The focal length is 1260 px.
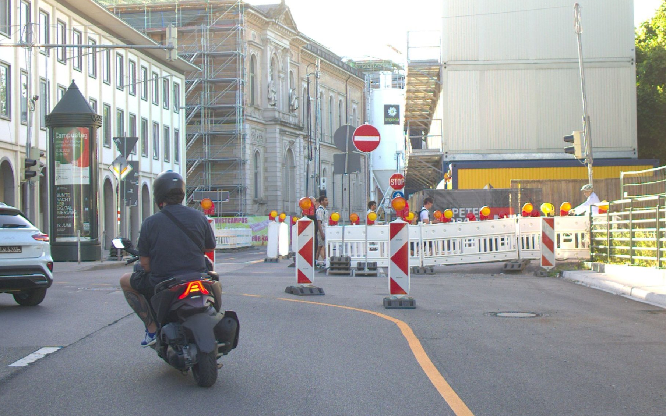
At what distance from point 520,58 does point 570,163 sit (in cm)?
459

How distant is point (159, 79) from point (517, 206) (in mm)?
37783

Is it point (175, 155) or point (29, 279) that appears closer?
point (29, 279)

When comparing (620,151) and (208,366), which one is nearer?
(208,366)

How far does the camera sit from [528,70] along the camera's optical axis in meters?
39.6

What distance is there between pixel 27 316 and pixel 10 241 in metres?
1.03

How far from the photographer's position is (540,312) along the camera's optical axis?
16.8m

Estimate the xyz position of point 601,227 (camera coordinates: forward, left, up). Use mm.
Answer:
(27494, -5842, -414)

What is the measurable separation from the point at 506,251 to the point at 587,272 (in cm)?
316

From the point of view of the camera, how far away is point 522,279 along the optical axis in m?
25.0

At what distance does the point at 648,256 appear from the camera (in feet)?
78.1

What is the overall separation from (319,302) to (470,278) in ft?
23.7

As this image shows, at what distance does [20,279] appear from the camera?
16.4m

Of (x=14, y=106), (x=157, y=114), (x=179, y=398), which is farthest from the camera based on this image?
(x=157, y=114)

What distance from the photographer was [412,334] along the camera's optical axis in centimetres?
1391

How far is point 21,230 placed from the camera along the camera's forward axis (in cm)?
1650

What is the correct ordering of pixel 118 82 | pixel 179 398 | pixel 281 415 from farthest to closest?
pixel 118 82, pixel 179 398, pixel 281 415

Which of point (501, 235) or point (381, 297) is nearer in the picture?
point (381, 297)

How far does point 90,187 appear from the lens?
124 ft

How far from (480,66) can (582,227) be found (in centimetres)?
1303

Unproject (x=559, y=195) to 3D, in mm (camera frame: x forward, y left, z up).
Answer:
(32143, -5772, 325)

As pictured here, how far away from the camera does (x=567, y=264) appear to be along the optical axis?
27.4 m

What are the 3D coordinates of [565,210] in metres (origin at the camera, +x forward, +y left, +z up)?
(26.62, -4.90, -0.05)
